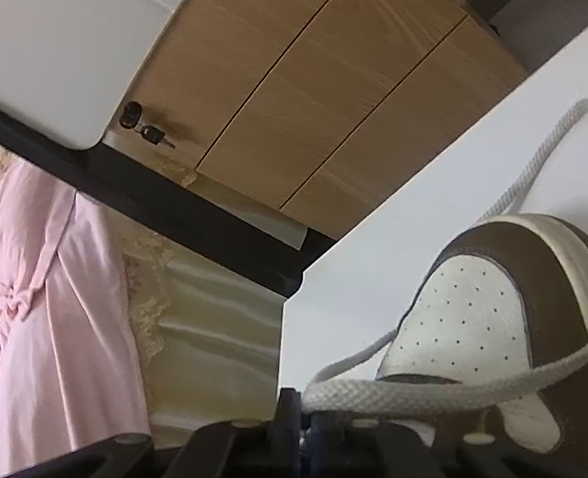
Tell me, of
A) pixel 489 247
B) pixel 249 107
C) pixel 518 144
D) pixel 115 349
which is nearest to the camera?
pixel 489 247

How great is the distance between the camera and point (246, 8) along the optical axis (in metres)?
0.571

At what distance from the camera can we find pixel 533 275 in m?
0.173

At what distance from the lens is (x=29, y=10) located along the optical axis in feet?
0.889

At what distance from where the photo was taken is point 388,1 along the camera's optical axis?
56.8 cm

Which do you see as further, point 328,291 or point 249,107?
point 249,107

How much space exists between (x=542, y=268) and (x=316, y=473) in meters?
0.126

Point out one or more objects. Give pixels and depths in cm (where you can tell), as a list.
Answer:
- shoe [479, 315]: 17.3 cm
- lace [458, 389]

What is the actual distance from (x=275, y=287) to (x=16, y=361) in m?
0.386

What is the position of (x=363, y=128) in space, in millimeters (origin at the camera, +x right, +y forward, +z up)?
(94, 703, 151)

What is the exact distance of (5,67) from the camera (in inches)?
11.72

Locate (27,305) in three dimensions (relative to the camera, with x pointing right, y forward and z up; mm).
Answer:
(-355, 633, -83)

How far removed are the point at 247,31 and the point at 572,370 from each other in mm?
551

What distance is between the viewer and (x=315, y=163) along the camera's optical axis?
0.741 m

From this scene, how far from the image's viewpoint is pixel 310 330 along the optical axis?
37.1cm

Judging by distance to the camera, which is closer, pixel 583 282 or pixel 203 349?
pixel 583 282

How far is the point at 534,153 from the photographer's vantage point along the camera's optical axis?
256mm

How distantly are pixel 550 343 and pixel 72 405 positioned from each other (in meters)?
0.531
